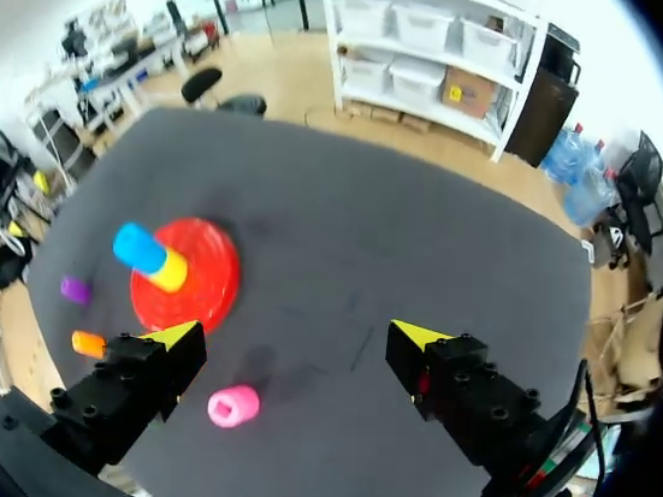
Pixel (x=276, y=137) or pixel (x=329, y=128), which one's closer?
Pixel (x=276, y=137)
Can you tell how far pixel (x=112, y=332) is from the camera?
0.268 meters
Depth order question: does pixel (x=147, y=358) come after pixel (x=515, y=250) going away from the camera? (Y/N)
N
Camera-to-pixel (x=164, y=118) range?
0.487 meters
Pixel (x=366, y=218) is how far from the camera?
0.329 meters
